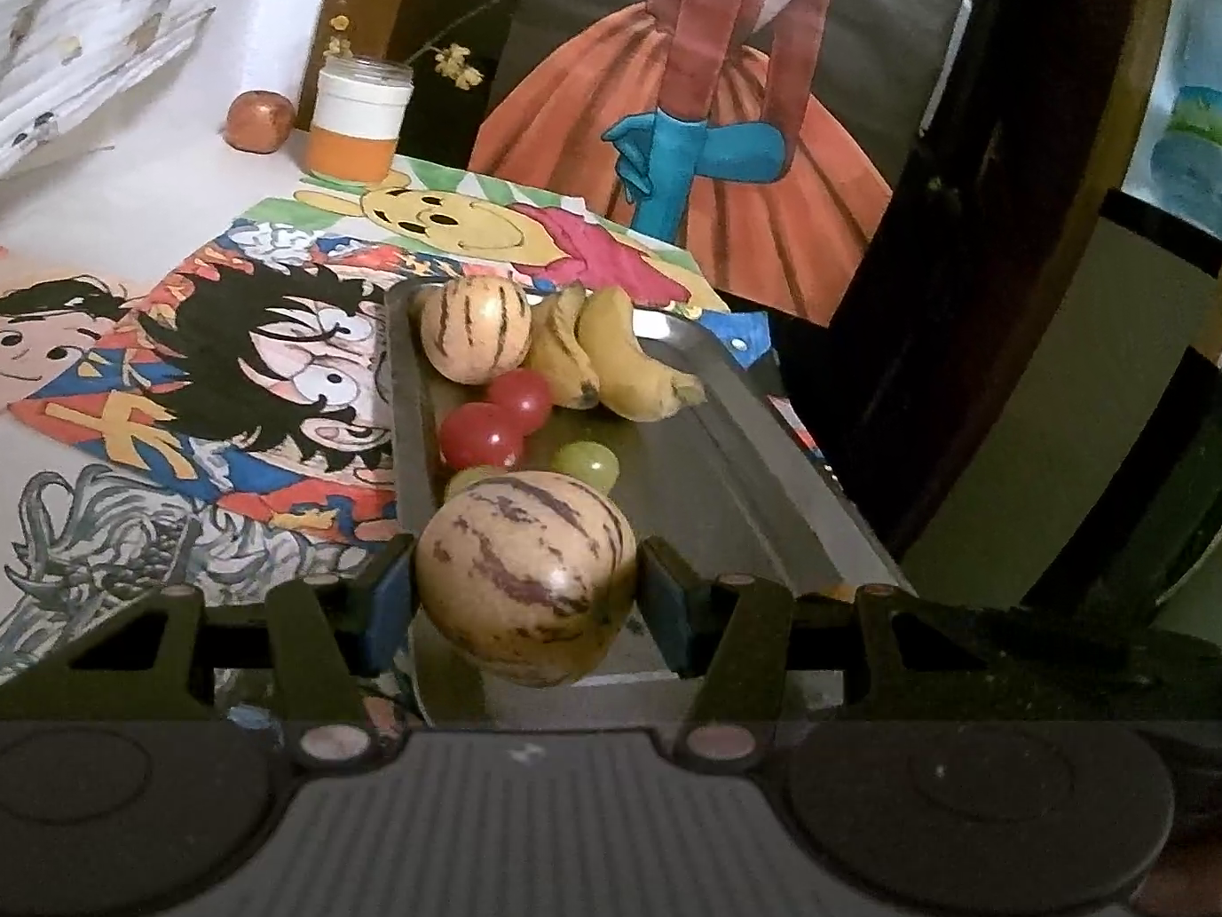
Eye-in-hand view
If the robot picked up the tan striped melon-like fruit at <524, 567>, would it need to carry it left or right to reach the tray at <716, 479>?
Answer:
right
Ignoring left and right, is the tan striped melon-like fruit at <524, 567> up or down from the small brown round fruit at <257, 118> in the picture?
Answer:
down
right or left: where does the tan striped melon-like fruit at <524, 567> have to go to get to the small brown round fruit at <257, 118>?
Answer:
left
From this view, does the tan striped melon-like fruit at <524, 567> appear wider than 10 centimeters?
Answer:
no
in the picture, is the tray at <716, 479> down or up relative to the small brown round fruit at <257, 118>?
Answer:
down
